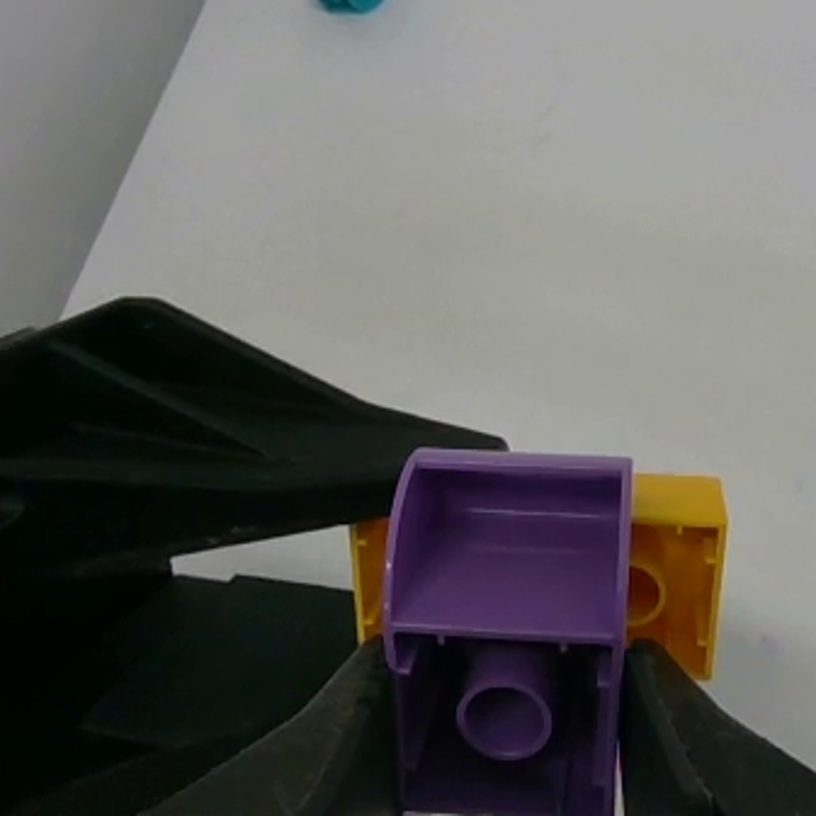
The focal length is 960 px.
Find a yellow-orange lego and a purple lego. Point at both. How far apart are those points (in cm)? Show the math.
Yellow-orange lego: pixel (676, 511), depth ≈ 14.9 cm
Purple lego: pixel (508, 542), depth ≈ 13.7 cm
Offset across the image ≈ 2.6 cm
Depth offset = 14.9 − 13.7 = 1.2 cm
Distance = √(offset across the image² + depth offset²) = √(2.6² + 1.2²) = 2.9 cm
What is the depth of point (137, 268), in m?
0.676
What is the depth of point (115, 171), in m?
0.784
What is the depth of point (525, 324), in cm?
50.0
